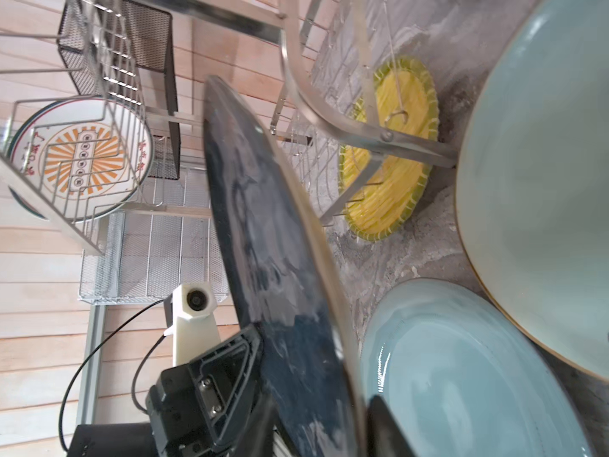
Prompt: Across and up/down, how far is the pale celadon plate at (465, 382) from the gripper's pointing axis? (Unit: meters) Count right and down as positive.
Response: 0.114, 0.096

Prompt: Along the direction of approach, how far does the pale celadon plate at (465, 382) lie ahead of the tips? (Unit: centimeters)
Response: 8.9

